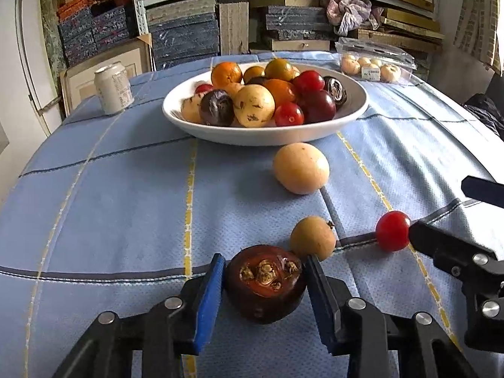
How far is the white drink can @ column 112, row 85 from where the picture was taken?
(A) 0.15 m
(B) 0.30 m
(B)
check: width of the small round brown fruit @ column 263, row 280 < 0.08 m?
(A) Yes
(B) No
(A)
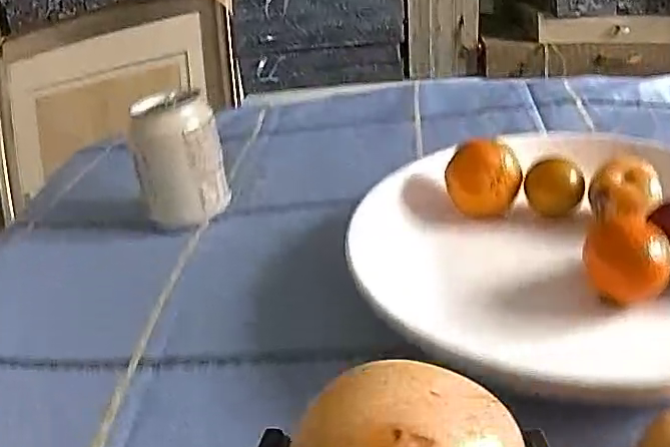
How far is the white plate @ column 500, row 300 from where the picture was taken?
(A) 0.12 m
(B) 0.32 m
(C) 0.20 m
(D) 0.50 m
(B)
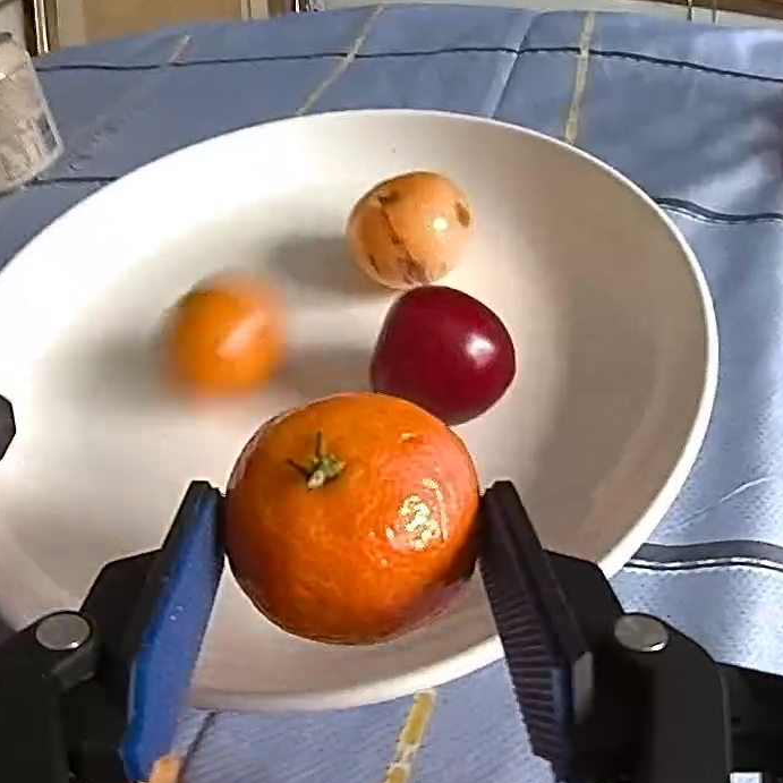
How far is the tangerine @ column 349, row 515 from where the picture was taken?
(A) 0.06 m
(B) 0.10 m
(B)
